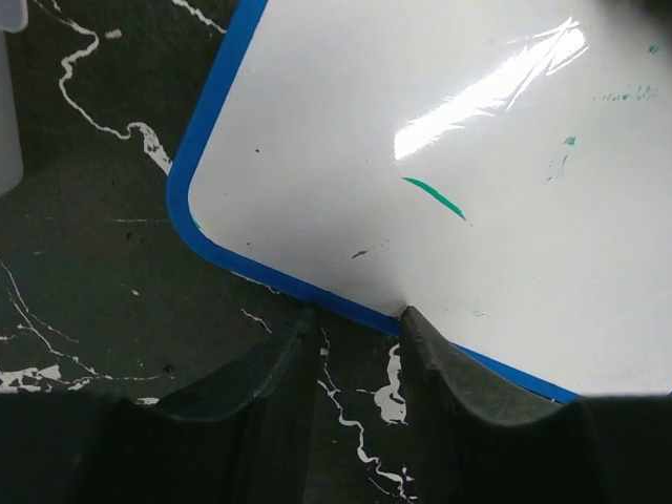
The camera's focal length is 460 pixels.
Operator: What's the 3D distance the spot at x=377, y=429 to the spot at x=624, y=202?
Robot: It's about 4.8 in.
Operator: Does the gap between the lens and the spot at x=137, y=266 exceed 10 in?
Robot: No
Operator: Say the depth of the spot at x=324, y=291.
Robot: Estimated at 5.8 in.
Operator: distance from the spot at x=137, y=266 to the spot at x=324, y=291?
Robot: My estimate is 2.3 in.
